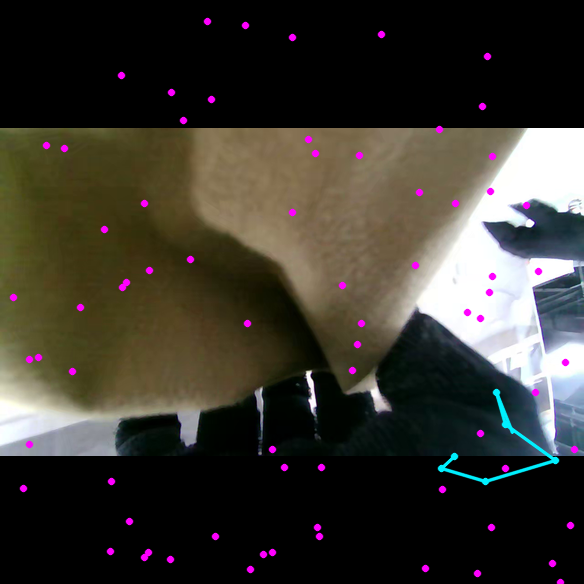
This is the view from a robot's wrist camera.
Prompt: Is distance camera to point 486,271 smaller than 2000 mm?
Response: yes

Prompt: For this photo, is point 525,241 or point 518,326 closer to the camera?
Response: point 525,241

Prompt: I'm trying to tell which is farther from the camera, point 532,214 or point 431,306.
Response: point 431,306

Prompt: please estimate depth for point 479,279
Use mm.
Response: 870

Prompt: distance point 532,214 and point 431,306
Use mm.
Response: 476

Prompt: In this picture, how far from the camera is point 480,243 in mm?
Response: 878

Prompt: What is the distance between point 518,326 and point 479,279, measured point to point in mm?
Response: 297

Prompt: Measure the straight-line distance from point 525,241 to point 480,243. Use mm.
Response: 653

